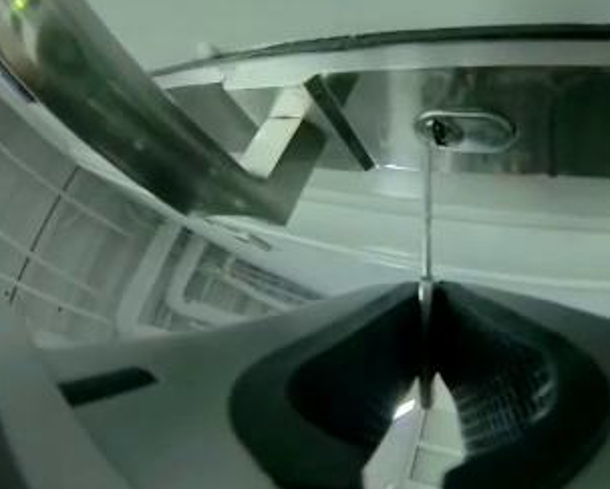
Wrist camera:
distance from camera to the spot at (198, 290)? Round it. 60 inches.
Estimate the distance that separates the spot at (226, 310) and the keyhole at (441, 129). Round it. 66 inches.
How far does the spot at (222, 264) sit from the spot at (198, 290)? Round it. 6 inches.
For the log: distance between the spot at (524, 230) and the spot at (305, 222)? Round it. 8 inches.
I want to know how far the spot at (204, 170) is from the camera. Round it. 4 inches.
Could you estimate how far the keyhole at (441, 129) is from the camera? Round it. 4 inches.
